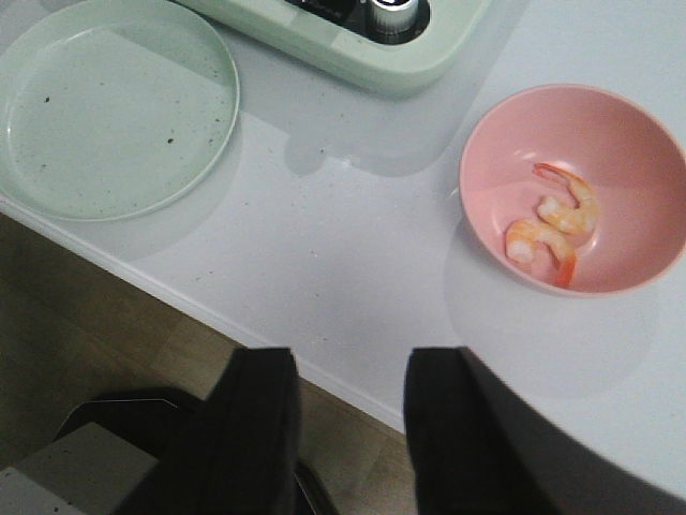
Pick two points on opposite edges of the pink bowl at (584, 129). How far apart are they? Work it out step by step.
Physical size ≈ 12.8 cm
Opposite edges: (572, 85), (572, 294)
Size in pixels = 294 − 85 = 209 px
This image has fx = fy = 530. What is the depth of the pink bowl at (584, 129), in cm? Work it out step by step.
Depth = focal length × physical size / size in pixels = 530 × 12.8 / 209 = 32.5 cm
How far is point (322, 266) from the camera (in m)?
0.356
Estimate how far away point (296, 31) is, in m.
0.344
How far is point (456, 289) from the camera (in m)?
0.352
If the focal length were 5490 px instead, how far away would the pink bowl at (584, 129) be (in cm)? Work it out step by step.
Depth = focal length × physical size / size in pixels = 5490 × 12.8 / 209 = 336.2 cm
